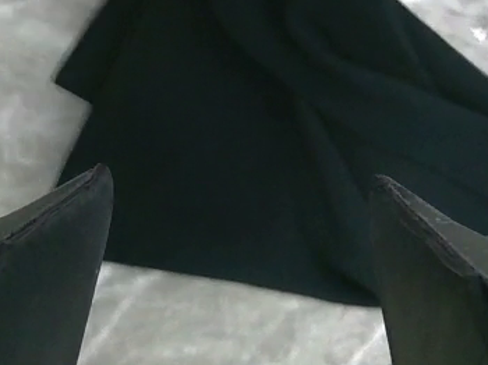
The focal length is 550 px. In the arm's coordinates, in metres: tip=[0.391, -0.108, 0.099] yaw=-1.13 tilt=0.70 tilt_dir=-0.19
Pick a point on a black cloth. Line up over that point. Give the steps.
Black cloth: pixel (251, 68)
Going straight down, the gripper lands at: (158, 106)
Offset right in the image ≈ 0.042 m
Offset up in the image ≈ 0.010 m
Image right, in the arm's axes = (cos(yaw), sin(yaw)) = (cos(-1.13), sin(-1.13)) = (0.427, -0.904)
Image up, in the arm's axes = (-sin(yaw), cos(yaw)) = (0.904, 0.427)
Move = offset right × image right + offset up × image up = 0.042 × (0.427, -0.904) + 0.010 × (0.904, 0.427) = (0.027, -0.034) m
Goal = tip + move = (0.391, -0.108) + (0.027, -0.034) = (0.418, -0.142) m
Distance to move = √(0.027² + (-0.034)²) = 0.043 m
Lined up to begin with (within 0.02 m)? 0.043 ≥ 0.02, so no
